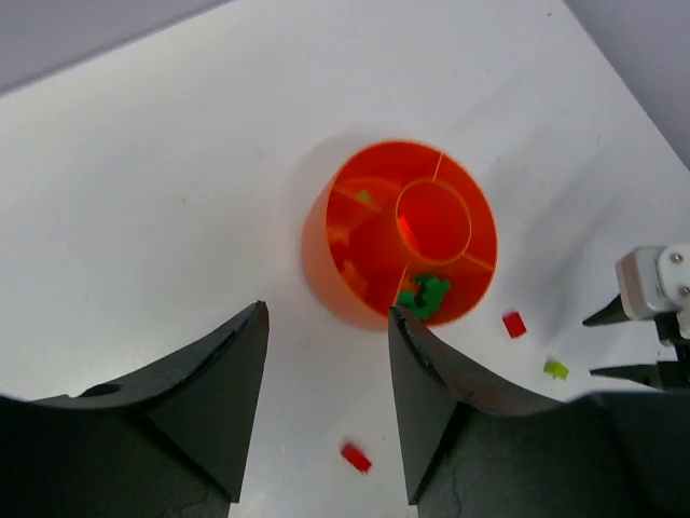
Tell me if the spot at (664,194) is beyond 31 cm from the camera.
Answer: yes
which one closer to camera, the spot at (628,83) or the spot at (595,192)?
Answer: spot at (595,192)
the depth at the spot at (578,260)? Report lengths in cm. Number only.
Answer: 50.1
